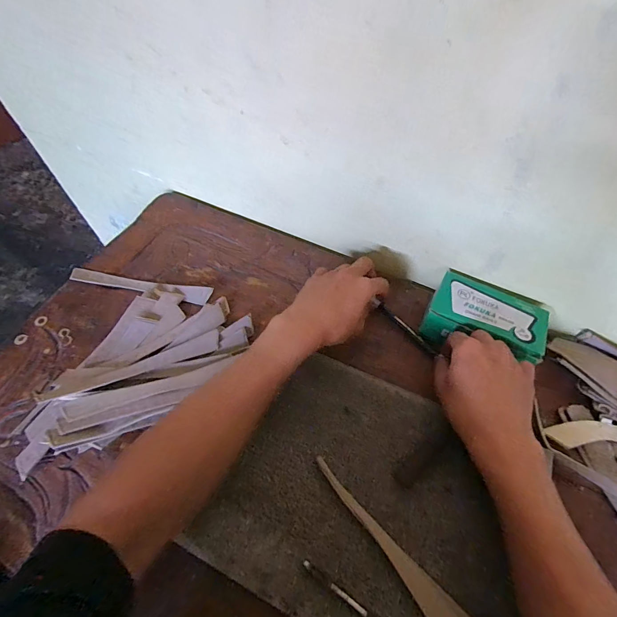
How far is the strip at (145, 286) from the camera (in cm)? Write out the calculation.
Opposite edges: (69, 276), (210, 297)
Physical size ≈ 17.9 cm
Size in the image = √((210 - 69)² + (297 - 276)²) = 143 px
Focal length ≈ 360 px
Distance = focal length · physical size / size in the image = 360 · 17.9 / 143 = 45.1 cm
